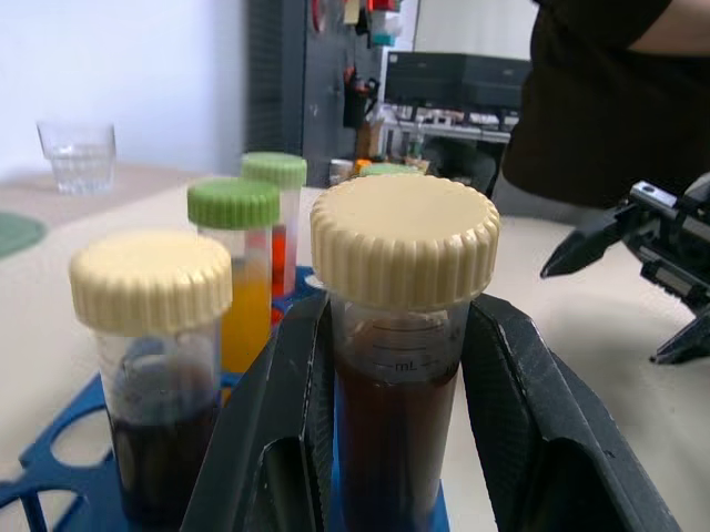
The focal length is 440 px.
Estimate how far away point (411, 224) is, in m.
0.070
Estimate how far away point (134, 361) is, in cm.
10.5
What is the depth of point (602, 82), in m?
0.599
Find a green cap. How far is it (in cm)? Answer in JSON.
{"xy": [227, 202], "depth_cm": 16.0}
